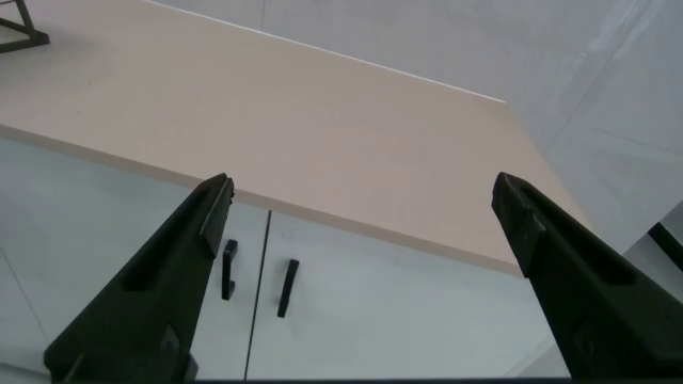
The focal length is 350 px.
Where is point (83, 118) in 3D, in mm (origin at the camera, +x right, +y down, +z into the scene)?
(-281, -82, 378)

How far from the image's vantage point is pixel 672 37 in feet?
2.496

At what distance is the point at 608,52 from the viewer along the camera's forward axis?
2.604 feet

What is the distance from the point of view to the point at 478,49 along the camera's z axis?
81.9cm

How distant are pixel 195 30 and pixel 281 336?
0.570 metres

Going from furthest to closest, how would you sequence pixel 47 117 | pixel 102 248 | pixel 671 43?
1. pixel 671 43
2. pixel 102 248
3. pixel 47 117

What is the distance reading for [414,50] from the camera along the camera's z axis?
2.716ft

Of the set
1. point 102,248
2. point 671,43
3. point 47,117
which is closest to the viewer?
point 47,117

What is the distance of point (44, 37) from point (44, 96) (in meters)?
0.145

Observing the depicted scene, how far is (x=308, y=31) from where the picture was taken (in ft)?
2.669

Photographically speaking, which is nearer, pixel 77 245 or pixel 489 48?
pixel 77 245

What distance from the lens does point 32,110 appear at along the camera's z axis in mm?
373

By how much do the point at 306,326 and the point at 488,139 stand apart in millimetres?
434

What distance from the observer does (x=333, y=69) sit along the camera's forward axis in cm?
59.0

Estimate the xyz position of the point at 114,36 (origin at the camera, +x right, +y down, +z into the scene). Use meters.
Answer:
(-0.342, -0.239, 0.523)

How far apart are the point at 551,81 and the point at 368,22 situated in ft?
1.550

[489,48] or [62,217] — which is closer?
[62,217]

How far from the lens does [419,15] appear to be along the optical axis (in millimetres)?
789

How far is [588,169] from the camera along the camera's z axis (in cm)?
99.8

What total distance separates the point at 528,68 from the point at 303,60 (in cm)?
58.2

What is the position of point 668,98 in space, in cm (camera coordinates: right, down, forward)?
(80.9, -23.4, 84.4)

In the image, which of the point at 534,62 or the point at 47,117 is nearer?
the point at 47,117

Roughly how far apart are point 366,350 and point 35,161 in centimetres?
57.2
